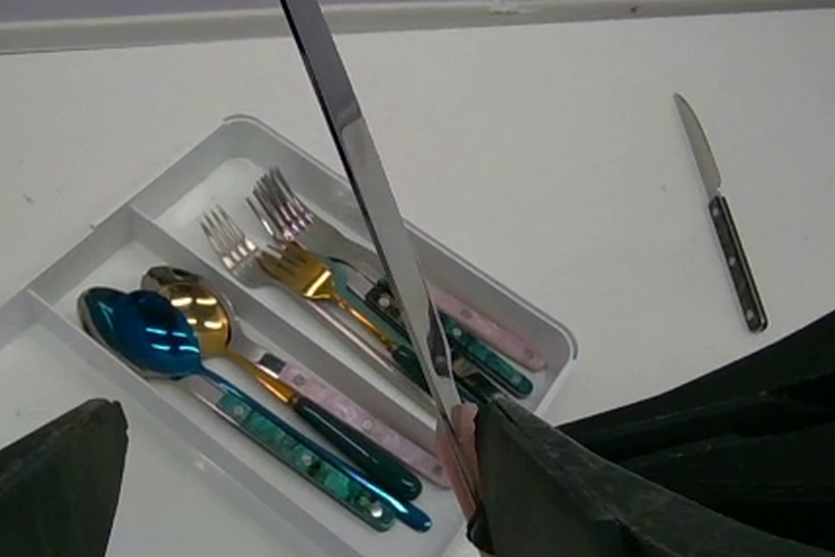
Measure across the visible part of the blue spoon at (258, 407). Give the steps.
Actual size ≈ 22.7 cm
Opposite edges: (87, 290), (431, 526)
Size in the image = √((431 − 87)² + (526 − 290)²) = 417 px
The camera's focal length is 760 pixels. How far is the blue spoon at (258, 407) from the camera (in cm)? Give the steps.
Distance from the camera = focal length × actual size / size in the image = 760 × 22.7 / 417 = 41.4 cm
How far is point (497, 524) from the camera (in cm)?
13.5
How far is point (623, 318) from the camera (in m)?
0.51
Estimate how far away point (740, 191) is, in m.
0.60
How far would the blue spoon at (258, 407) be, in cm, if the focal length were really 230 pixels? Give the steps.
Distance from the camera = focal length × actual size / size in the image = 230 × 22.7 / 417 = 12.5 cm
